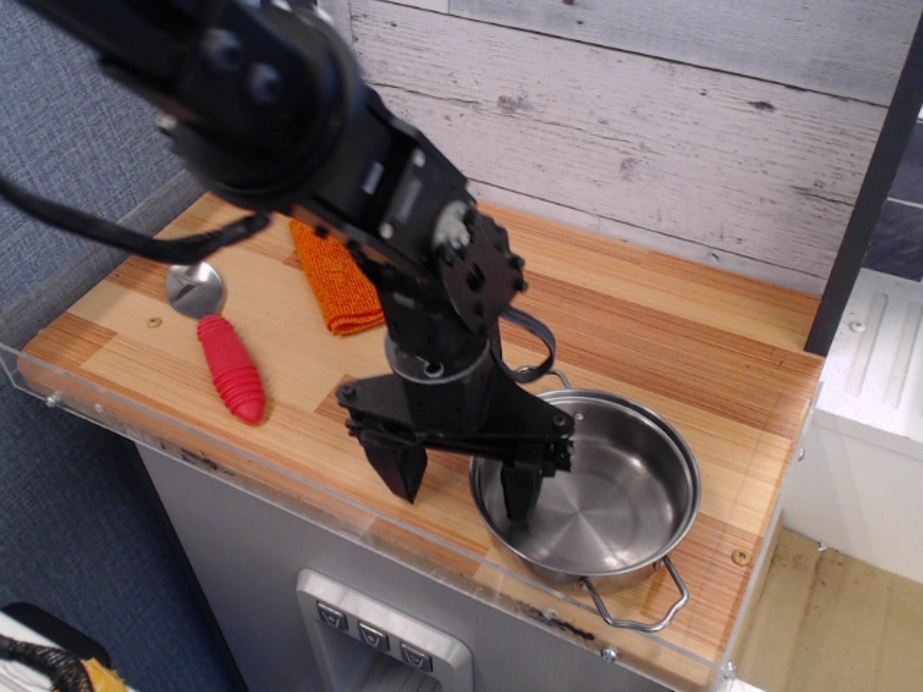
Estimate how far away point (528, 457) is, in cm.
36.1
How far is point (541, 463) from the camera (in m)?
0.365
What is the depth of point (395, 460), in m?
0.382
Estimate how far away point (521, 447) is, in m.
0.364
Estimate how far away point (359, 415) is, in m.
0.385
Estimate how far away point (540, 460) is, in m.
0.360
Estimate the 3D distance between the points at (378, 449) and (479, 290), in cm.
11.0
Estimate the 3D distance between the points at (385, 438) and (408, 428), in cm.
1.1
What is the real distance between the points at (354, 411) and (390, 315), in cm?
8.2
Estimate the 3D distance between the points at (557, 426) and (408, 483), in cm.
8.8
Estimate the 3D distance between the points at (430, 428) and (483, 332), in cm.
6.5
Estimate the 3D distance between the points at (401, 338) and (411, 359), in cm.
0.9
